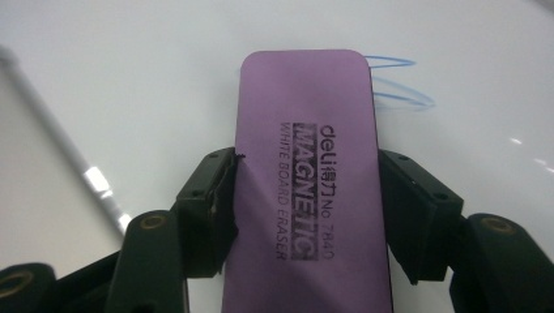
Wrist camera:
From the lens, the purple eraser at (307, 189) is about 0.085 metres away.
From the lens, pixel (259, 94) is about 0.094 metres away.
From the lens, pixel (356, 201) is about 0.083 metres away.
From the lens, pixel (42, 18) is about 0.156 metres away.
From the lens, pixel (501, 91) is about 0.137 metres away.
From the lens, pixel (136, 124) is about 0.134 metres away.
